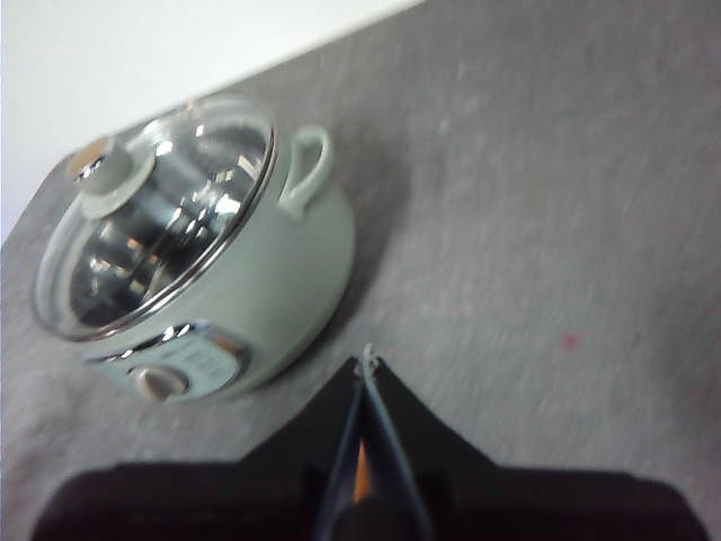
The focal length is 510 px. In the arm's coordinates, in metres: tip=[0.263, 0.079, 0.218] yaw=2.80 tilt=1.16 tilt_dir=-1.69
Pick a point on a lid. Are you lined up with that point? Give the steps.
Lid: pixel (163, 197)
Where the gripper would land, going straight down: below the picture
Gap right in the picture ~ -0.235 m
Gap up in the picture ~ 0.269 m
Picture right, in the arm's axes = (cos(yaw), sin(yaw)) = (cos(2.80), sin(2.80)) = (-0.942, 0.335)
Picture up, in the arm's axes = (-sin(yaw), cos(yaw)) = (-0.335, -0.942)
Move = gap right * picture right + gap up * picture up = -0.235 * (-0.942, 0.335) + 0.269 * (-0.335, -0.942) = (0.131, -0.332) m
New position = tip + move = (0.263, 0.079) + (0.131, -0.332) = (0.394, -0.253) m
Distance to move = sqrt(0.131**2 + (-0.332)**2) = 0.357 m
Lined up (within 0.02 m)? 0.357 >= 0.02, so no
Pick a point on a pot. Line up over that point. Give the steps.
Pot: pixel (196, 262)
Where the gripper would land, going straight down: below the picture
Gap right in the picture ~ -0.151 m
Gap up in the picture ~ 0.148 m
Picture right, in the arm's axes = (cos(yaw), sin(yaw)) = (cos(2.80), sin(2.80)) = (-0.942, 0.335)
Picture up, in the arm's axes = (-sin(yaw), cos(yaw)) = (-0.335, -0.942)
Move = gap right * picture right + gap up * picture up = -0.151 * (-0.942, 0.335) + 0.148 * (-0.335, -0.942) = (0.093, -0.190) m
New position = tip + move = (0.263, 0.079) + (0.093, -0.190) = (0.356, -0.111) m
Distance to move = sqrt(0.093**2 + (-0.190)**2) = 0.212 m
Lined up already (within 0.02 m)? 0.212 >= 0.02, so no
